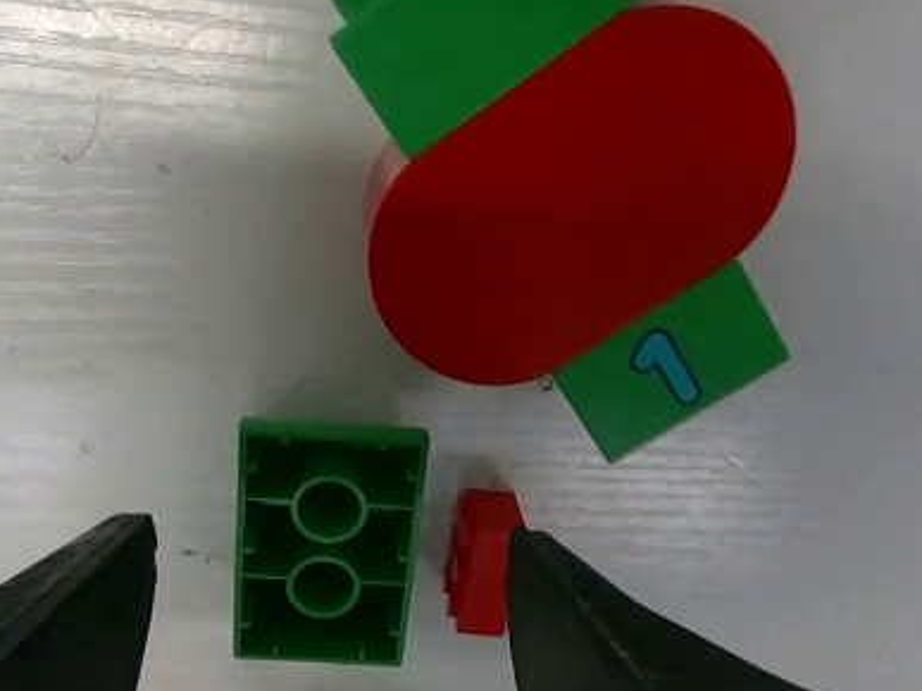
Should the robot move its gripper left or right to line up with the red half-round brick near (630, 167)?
right
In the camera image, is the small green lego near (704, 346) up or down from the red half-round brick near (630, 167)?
down
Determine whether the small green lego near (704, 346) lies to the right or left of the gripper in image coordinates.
right
